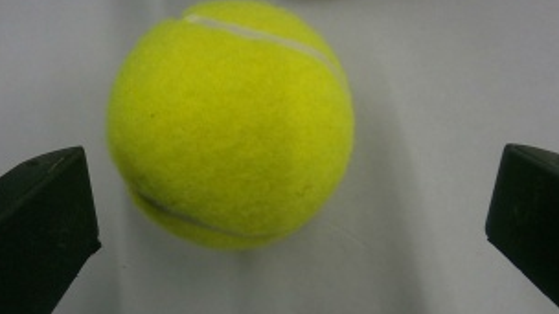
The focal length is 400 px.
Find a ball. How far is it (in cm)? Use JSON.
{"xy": [230, 122], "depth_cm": 8.3}
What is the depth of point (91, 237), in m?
0.087
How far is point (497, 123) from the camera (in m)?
0.145
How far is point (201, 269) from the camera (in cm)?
13.6
